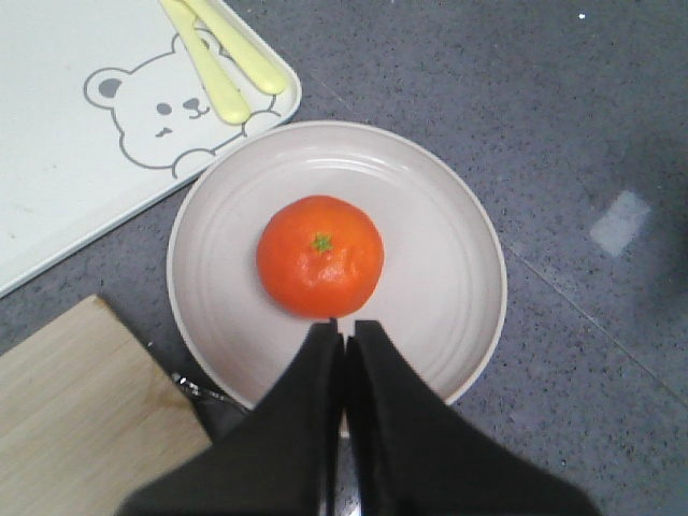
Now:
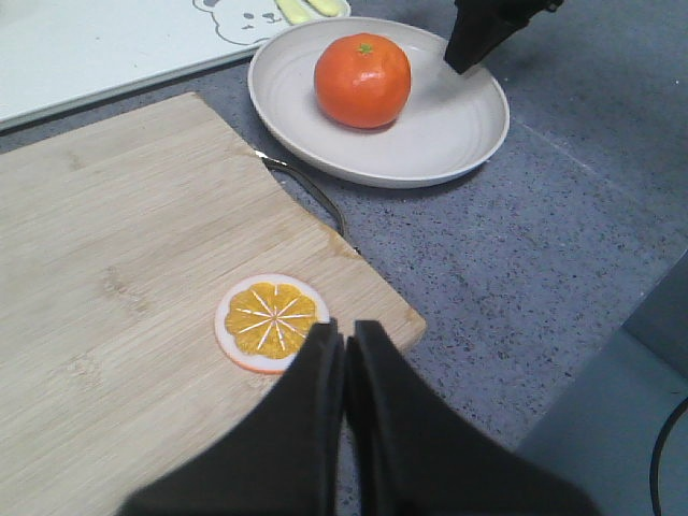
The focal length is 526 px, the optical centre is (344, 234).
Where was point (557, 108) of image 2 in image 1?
[561, 221]
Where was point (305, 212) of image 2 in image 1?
hidden
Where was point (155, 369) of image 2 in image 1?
out of view
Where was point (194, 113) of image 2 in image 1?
[99, 336]
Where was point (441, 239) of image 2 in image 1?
hidden
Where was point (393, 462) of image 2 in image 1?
on the gripper
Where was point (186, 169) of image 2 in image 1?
[92, 450]
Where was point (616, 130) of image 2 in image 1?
[630, 251]
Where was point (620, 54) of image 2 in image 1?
[638, 109]
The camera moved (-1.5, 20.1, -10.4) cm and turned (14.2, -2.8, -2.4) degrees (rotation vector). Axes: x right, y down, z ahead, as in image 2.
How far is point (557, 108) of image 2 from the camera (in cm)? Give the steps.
Match in image 1: (561, 221)
Lens distortion: small
Corrected for the turn = (561, 221) rotated by (-14.2, 2.8, 2.4) degrees = (596, 365)
Parallax in y = 365 - 108 = 257 px
Pixels from centre = 365 - 234 = 131 px
Depth = (focal length * move down - pixels from centre * move ahead) / parallax = (526 * 20.1 - 131 * (-10.4)) / 257 = (10572.6 - (-1362.4)) / 257 = 11935 / 257 = 46.4 cm
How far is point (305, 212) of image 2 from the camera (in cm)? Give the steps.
Match in image 1: hidden, so can't triangulate
Estimated depth ≈ 32.4 cm
